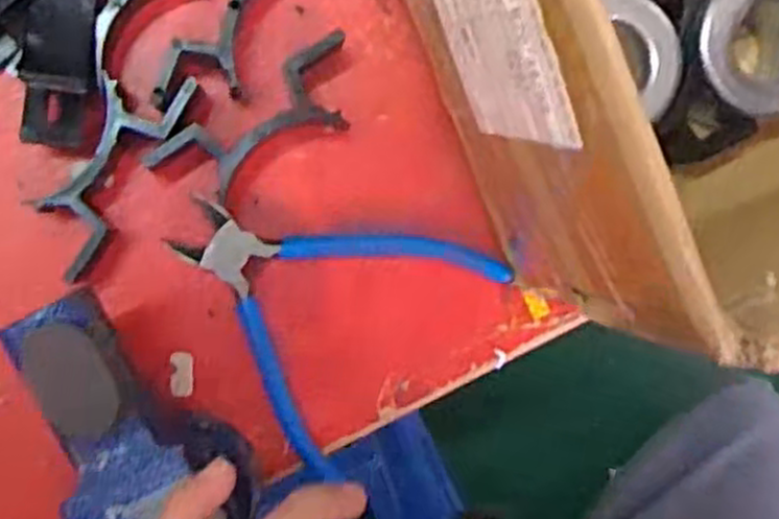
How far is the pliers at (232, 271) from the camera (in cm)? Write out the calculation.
Edge pixels: (168, 243), (512, 279)
Actual size across the line of sight ≈ 15.9 cm
Apparent size = √((512 - 168)² + (279 - 243)²) = 346 px
Focal length ≈ 830 px
Distance = focal length · actual size / apparent size = 830 · 15.9 / 346 = 38.1 cm
